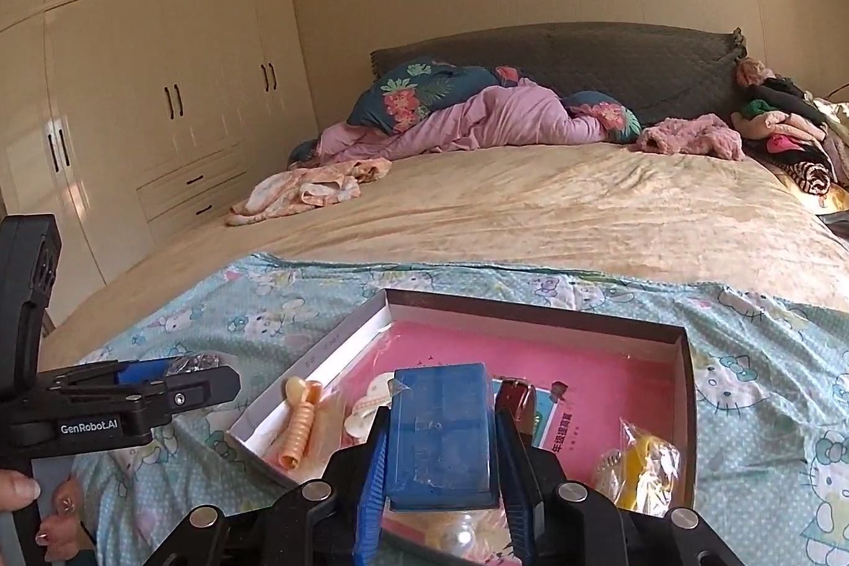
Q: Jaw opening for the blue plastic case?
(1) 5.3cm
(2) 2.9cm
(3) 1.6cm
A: 2
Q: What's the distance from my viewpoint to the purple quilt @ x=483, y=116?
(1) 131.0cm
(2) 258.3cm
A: 1
